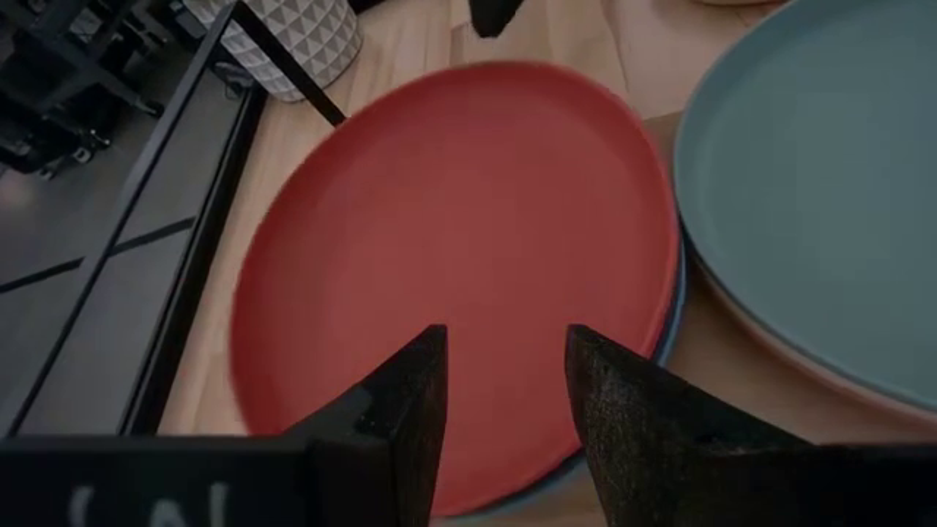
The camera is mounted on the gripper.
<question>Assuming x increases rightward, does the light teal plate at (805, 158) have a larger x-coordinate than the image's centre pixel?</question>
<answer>Yes.</answer>
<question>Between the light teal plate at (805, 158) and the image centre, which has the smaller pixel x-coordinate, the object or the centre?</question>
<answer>The centre.</answer>
